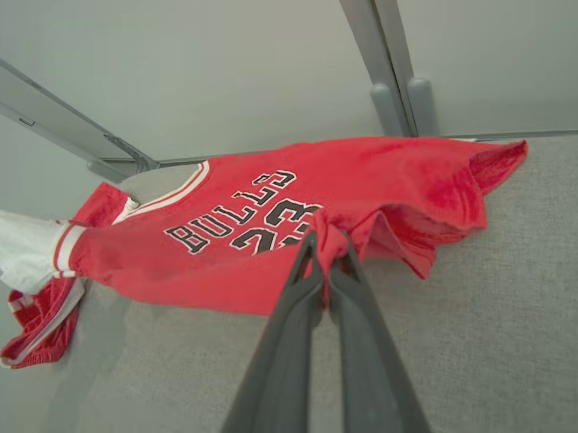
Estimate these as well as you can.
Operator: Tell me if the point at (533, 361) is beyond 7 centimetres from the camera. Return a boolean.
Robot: True
